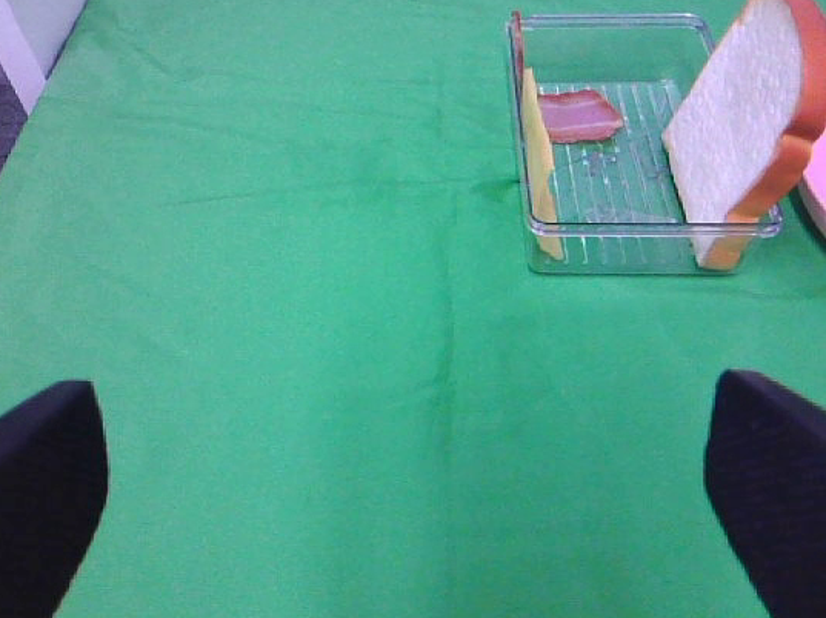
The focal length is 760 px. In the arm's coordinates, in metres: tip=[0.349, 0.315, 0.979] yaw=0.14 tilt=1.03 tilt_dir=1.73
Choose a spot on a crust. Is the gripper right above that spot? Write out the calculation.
Crust: at (819, 54)
Where the gripper would land: below the picture
Error right in the picture ≈ 0.194 m
Error up in the picture ≈ 0.235 m
Picture right, in the arm's axes = (cos(yaw), sin(yaw)) = (cos(0.14), sin(0.14)) = (0.990, 0.140)
Picture up, in the arm's axes = (-sin(yaw), cos(yaw)) = (-0.140, 0.990)
Move = error right × picture right + error up × picture up = 0.194 × (0.990, 0.140) + 0.235 × (-0.140, 0.990) = (0.159, 0.260) m
Target = tip + move = (0.349, 0.315) + (0.159, 0.260) = (0.508, 0.575) m
Length of the move = √(0.159² + 0.260²) = 0.305 m
Lined up (within 0.02 m)? 0.305 ≥ 0.02, so no
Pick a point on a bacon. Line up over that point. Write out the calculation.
Bacon: at (577, 116)
Where the gripper would land: below the picture
Error right in the picture ≈ 0.118 m
Error up in the picture ≈ 0.330 m
Picture right, in the arm's axes = (cos(yaw), sin(yaw)) = (cos(0.14), sin(0.14)) = (0.990, 0.140)
Picture up, in the arm's axes = (-sin(yaw), cos(yaw)) = (-0.140, 0.990)
Move = error right × picture right + error up × picture up = 0.118 × (0.990, 0.140) + 0.330 × (-0.140, 0.990) = (0.071, 0.343) m
Target = tip + move = (0.349, 0.315) + (0.071, 0.343) = (0.420, 0.658) m
Length of the move = √(0.071² + 0.343²) = 0.350 m
Already lined up (within 0.02 m)? 0.350 ≥ 0.02, so no
